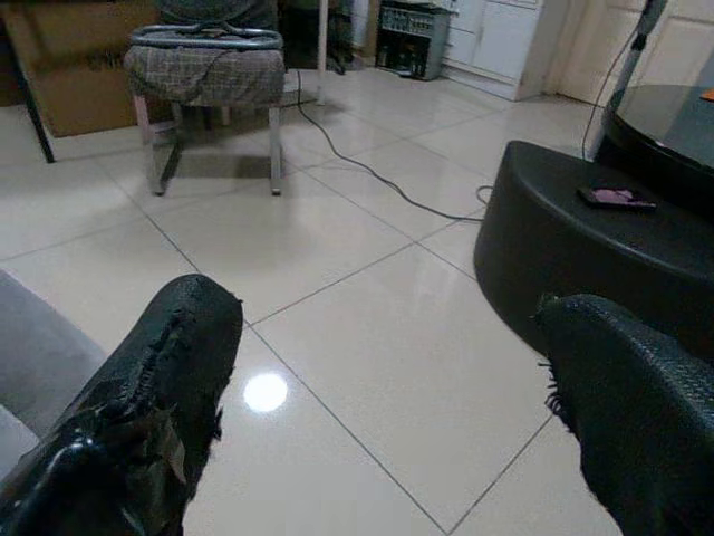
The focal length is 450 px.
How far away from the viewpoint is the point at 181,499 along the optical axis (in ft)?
0.221

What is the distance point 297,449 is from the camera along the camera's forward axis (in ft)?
2.605

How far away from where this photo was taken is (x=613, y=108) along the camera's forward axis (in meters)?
1.099

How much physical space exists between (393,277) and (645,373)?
1.099 m

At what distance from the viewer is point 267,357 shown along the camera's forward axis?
0.940 metres

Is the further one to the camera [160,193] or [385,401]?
[160,193]

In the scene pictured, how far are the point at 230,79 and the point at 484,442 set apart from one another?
1.057 metres

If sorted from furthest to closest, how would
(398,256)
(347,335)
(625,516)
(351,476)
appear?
(398,256)
(347,335)
(351,476)
(625,516)

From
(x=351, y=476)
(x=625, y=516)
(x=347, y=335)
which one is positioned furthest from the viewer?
(x=347, y=335)

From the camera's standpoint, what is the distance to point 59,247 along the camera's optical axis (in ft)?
3.839

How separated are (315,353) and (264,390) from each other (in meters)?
0.131

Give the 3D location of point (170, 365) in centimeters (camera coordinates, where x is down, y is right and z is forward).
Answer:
(1.5, -2.8, 6.9)

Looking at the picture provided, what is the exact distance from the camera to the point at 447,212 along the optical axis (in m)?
1.440

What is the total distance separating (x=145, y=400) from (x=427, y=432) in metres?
0.842

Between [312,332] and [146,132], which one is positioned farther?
[146,132]

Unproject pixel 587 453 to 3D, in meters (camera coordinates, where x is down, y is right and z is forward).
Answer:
(0.035, 0.042, 0.083)

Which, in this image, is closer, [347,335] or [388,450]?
[388,450]

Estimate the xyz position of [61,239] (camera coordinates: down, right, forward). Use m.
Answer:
(-0.066, -0.775, 1.196)

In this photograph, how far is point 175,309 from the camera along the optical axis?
8.0 cm

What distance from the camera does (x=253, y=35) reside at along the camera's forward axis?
139.0 centimetres

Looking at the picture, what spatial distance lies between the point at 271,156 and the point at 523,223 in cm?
77.4

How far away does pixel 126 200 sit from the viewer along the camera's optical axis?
136.3cm
